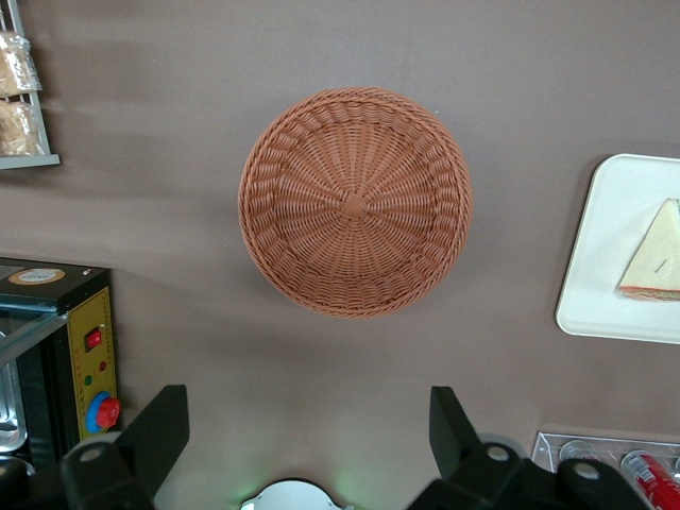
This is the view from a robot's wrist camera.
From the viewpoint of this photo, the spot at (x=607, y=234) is 57.6 centimeters away.
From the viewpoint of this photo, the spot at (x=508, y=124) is 53.6 centimeters away.
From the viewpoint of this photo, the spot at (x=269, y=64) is 52.0 centimeters away.
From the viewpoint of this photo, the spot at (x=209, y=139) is 55.0 centimeters away.
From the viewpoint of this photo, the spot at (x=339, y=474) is 71.5 centimeters away.
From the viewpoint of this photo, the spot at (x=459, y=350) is 63.7 centimeters away.
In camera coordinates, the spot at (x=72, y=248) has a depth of 60.0 centimeters.
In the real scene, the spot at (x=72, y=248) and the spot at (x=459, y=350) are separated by 59.9 centimeters, point to point.
